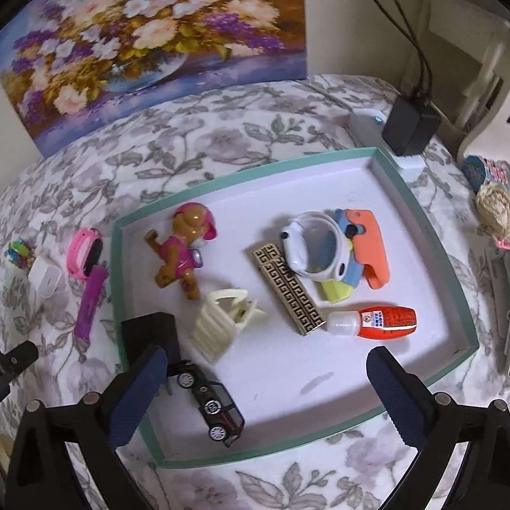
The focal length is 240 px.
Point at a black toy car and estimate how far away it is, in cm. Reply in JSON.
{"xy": [209, 404], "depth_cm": 14.8}
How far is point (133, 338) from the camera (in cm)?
16.6
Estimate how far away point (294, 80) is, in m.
0.32
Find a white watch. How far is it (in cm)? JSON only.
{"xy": [311, 247], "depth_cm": 19.8}
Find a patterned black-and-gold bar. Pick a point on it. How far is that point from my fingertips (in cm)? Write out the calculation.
Where the fingertips would meet: pixel (266, 342), depth ≈ 12.9 cm
Patterned black-and-gold bar: pixel (288, 288), depth ≈ 18.6 cm
Ahead = object depth - fingertip depth = 18.6 - 12.9 = 5.7 cm
Right of the fingertips ≈ 1.7 cm
Down from the fingertips ≈ -2.7 cm
Total distance = √(ahead² + right² + down²) = √(5.7² + 1.7² + (-2.7)²) = 6.5 cm
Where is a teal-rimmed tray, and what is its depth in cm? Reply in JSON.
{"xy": [423, 229], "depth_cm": 19.7}
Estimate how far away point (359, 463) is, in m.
0.15
